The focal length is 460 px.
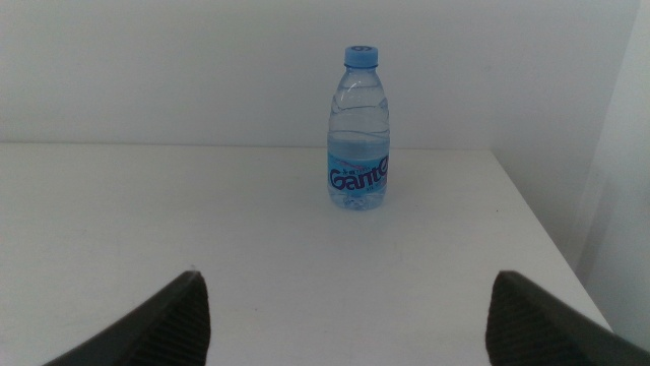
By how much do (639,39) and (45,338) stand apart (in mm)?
684

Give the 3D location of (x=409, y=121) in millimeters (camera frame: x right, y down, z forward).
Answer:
(125, -87, 630)

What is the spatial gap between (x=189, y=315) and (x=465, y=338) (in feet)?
0.923

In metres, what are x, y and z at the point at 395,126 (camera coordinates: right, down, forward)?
(0.106, -0.081, 0.633)

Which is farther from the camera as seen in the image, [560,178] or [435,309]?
[560,178]

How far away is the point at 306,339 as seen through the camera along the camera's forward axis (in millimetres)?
333

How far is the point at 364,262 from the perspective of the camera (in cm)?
41.5

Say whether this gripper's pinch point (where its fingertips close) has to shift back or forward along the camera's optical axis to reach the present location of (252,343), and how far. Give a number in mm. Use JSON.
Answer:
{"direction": "forward", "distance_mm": 210}

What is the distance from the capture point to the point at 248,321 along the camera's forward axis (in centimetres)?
34.7

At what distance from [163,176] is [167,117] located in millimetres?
108

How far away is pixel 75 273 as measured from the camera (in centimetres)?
39.5

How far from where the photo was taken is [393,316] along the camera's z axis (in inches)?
13.93

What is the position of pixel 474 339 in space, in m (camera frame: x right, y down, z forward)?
(0.114, 0.112, 0.336)

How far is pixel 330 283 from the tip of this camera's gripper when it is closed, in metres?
0.275

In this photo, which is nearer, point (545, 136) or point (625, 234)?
point (625, 234)

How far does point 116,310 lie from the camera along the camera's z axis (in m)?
0.356

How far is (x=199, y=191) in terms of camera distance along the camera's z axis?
1.737 ft

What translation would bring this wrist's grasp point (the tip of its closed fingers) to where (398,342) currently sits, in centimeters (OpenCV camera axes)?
(5.0, 8.1, 21.3)

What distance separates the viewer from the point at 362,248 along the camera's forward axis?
43.4cm

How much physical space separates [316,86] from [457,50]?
18.5 centimetres

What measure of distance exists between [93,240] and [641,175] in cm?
61.1

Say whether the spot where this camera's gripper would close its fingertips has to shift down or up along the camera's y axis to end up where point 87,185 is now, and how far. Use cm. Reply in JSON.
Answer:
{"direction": "up", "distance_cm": 3.2}

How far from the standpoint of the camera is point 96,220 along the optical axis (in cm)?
47.1

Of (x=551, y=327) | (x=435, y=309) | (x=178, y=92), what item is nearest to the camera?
(x=551, y=327)

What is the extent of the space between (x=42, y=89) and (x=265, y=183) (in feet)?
1.101

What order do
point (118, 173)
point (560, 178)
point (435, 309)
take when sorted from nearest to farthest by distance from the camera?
point (435, 309) < point (118, 173) < point (560, 178)
